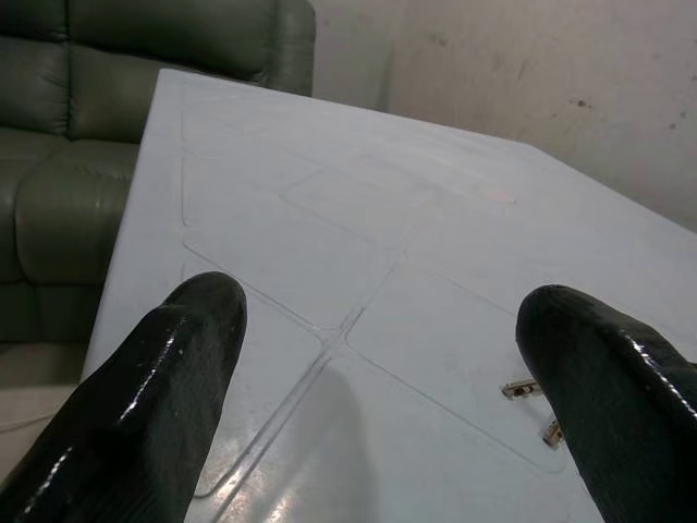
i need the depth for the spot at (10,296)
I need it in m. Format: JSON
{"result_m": 0.845}
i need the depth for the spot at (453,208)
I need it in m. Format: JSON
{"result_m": 0.433}
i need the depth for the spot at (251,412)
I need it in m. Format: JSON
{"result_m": 0.157}
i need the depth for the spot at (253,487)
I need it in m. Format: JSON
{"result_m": 0.133}
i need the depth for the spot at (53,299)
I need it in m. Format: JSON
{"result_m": 0.872}
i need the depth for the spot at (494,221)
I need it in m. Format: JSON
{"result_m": 0.431}
